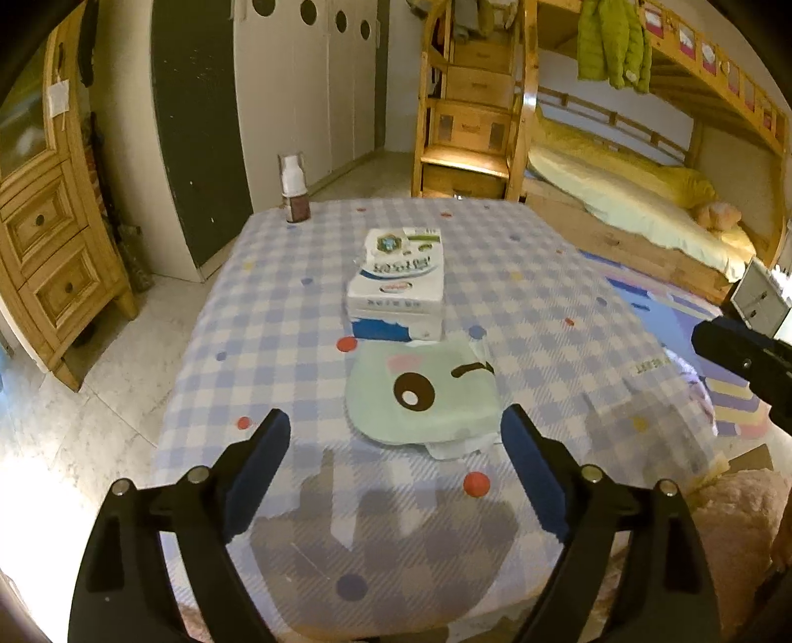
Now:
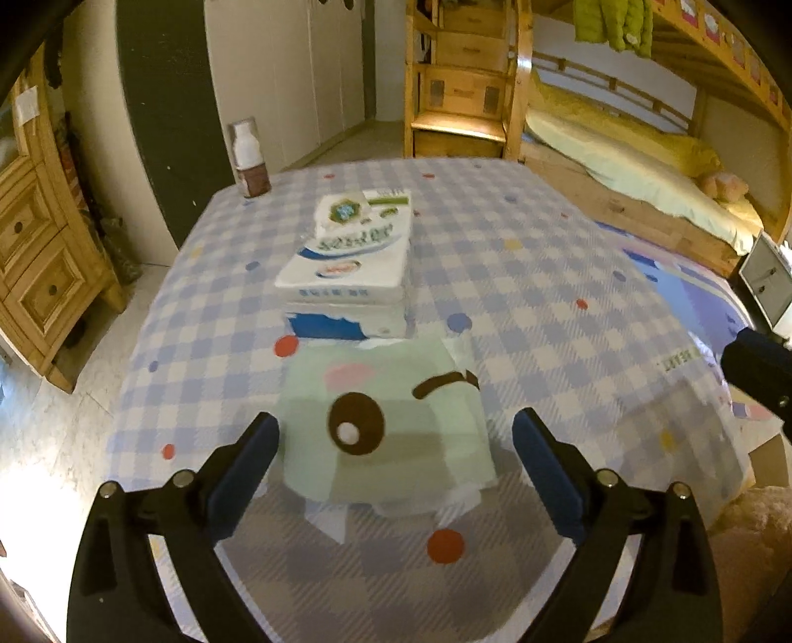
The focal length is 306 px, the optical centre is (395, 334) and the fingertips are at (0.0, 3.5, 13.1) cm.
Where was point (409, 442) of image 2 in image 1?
[452, 404]
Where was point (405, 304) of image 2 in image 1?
[442, 315]
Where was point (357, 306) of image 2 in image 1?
[409, 315]
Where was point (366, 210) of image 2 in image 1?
[406, 244]
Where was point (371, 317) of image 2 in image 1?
[418, 323]
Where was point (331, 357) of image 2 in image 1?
[388, 351]
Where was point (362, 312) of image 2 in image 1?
[412, 320]
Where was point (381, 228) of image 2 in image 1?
[421, 259]
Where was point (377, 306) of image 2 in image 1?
[424, 315]
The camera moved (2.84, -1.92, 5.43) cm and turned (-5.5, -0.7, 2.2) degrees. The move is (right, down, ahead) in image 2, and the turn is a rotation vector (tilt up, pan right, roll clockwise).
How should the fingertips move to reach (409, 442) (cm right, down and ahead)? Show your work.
In image 1: (452, 404)
Lens distortion: small
Corrected for the turn = (452, 404) rotated by (5.5, 0.7, -2.2) degrees = (457, 372)
Disparity in y = 372 - 442 = -70 px
Pixels from centre = 372 - 334 = 38 px
Depth = (focal length × move down - pixels from centre × move ahead) / disparity = (306 × (-1.92) - 38 × 5.43) / (-70) = (-587.52 - 206.34) / (-70) = -793.86 / (-70) = 11.3 cm
Right of the camera ≈ 0.5 cm
Down from the camera ≈ 4.2 cm
Offset = (right, down, depth) - fingertips = (0.5, 4.2, 11.3) - (0.0, 3.5, 13.1) = (0.5, 0.7, -1.8) cm
Between the fingers? yes
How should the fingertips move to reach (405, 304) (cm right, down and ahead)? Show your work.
In image 1: (442, 315)
Lens distortion: small
Corrected for the turn = (442, 315) rotated by (5.5, 0.7, -2.2) degrees = (445, 283)
Disparity in x = 445 - 405 = 40 px
Pixels from centre = 445 - 395 = 50 px
Depth = (focal length × move right - pixels from centre × move ahead) / disparity = (306 × 2.84 - 50 × 5.43) / 40 = (869.04 - 271.5) / 40 = 597.54 / 40 = 14.9 cm
Right of the camera = (x - centre x) × depth / focal length = (405 - 395) × 14.9 / 306 = 0.5 cm
Down from the camera = (y - centre y) × depth / focal length = (304 - 334) × 14.9 / 306 = -1.5 cm
Offset = (right, down, depth) - fingertips = (0.5, -1.5, 14.9) - (0.0, 3.5, 13.1) = (0.5, -5.0, 1.8) cm
Between the fingers? no
